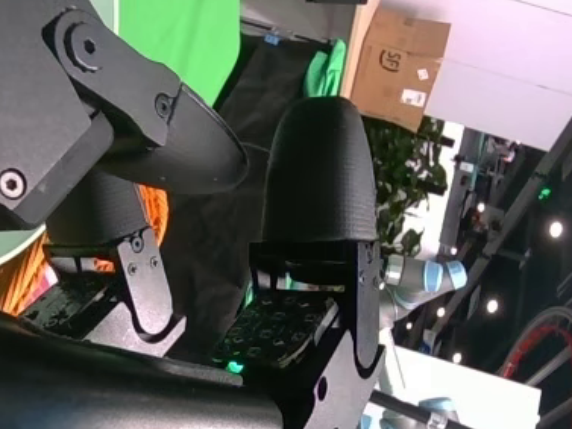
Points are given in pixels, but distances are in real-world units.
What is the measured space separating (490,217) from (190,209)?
18.330ft

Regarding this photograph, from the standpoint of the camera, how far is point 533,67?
8.709 feet

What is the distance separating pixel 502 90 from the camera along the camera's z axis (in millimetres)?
2803

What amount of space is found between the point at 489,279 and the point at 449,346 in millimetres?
847

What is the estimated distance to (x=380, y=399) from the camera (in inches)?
40.28

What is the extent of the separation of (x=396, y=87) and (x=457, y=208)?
400.7cm

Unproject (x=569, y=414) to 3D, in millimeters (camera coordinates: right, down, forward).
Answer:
(2358, 1661, 4665)

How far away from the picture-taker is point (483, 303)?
6.215m

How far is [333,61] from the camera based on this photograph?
144.6 centimetres

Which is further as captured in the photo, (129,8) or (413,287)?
(413,287)

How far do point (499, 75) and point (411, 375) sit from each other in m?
1.486

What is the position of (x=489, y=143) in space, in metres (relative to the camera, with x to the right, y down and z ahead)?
(2.208, -0.769, 6.391)

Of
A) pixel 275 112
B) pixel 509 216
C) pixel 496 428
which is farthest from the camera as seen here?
pixel 509 216

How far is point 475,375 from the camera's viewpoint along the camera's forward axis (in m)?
2.148

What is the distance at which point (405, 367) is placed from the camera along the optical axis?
2079 millimetres

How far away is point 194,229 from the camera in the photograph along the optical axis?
3.903ft

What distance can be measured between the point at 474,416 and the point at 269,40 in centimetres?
149.8

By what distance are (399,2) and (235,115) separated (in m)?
1.508

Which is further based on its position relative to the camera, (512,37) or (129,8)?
(512,37)

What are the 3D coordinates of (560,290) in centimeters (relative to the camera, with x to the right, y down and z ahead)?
(252.6, 69.7, 527.5)

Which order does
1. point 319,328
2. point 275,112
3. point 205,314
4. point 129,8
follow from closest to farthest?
point 319,328, point 129,8, point 205,314, point 275,112

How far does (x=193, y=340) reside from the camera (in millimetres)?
1073

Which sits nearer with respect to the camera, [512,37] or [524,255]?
[512,37]
